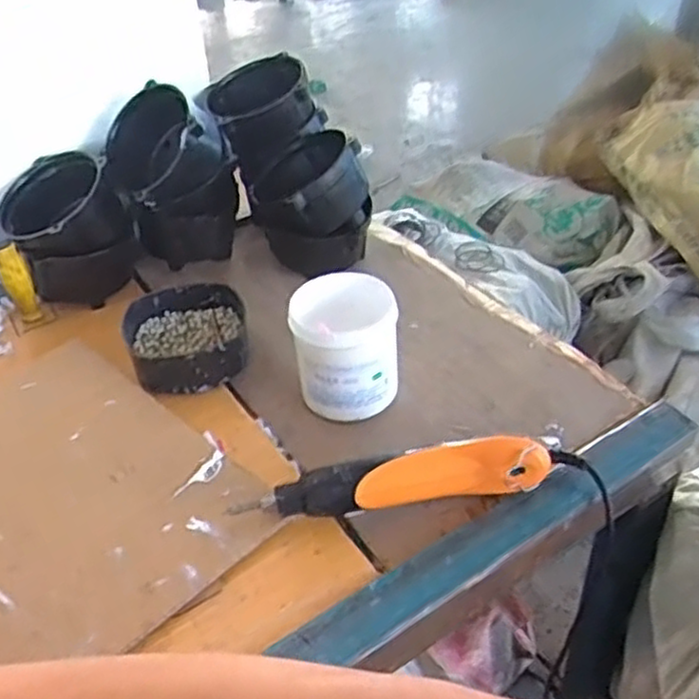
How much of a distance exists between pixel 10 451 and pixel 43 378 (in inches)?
3.85

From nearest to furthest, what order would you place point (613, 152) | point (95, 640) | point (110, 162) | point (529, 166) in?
point (95, 640) < point (110, 162) < point (613, 152) < point (529, 166)

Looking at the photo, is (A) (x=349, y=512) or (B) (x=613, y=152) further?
(B) (x=613, y=152)

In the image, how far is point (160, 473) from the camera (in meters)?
0.630

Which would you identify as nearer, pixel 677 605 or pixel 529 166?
pixel 677 605

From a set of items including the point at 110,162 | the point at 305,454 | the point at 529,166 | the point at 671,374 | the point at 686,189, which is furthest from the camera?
the point at 529,166

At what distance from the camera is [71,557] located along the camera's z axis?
0.570 meters

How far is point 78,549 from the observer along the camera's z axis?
576 millimetres

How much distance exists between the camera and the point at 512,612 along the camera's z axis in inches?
45.33

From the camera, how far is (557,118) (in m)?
2.405

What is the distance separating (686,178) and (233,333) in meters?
1.491

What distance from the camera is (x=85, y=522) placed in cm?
59.6

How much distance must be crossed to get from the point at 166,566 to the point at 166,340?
28.1 cm

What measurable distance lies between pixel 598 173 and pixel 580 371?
175.5 cm

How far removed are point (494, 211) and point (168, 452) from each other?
1.717 m

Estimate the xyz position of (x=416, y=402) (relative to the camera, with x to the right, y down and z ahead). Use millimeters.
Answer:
(64, 51, 709)

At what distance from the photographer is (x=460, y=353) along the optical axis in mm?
769

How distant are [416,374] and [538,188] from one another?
165.5 centimetres

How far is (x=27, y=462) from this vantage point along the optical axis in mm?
646

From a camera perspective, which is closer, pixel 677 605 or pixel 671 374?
pixel 677 605

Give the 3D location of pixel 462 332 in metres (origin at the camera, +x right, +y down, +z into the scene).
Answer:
(0.123, -0.018, 0.800)

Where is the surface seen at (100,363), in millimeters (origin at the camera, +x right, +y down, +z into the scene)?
(-252, 14, 746)

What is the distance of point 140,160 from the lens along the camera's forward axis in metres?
0.876
